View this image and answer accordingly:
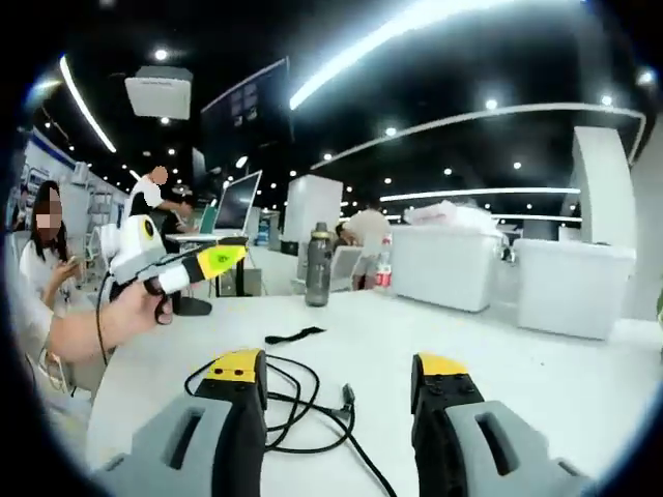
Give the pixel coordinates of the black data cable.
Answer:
(311,409)

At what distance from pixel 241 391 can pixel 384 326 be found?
1.527 ft

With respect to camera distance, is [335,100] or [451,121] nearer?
[451,121]

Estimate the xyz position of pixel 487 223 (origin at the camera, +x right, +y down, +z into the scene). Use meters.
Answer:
(0.509, -0.090, 0.659)

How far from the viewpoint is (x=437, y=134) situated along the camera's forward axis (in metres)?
2.967

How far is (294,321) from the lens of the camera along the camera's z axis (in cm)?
47.6

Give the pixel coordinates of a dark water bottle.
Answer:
(318,267)

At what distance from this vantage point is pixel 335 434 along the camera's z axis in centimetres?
15.5

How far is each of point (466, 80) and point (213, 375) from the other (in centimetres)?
290.7

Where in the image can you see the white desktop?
(581, 383)

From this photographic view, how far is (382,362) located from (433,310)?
1.321ft

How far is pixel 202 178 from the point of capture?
4.409ft

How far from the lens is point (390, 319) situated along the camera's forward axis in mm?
544

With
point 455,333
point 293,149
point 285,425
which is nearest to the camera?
point 285,425

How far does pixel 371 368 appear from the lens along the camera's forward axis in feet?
0.972

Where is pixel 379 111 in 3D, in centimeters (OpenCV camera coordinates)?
(50.3, -195.8, 266.3)

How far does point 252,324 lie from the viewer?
41.3 centimetres

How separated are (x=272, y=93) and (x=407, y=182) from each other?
4.854 metres

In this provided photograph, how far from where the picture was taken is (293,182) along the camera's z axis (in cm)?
507.0

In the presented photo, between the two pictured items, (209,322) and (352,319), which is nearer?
(209,322)
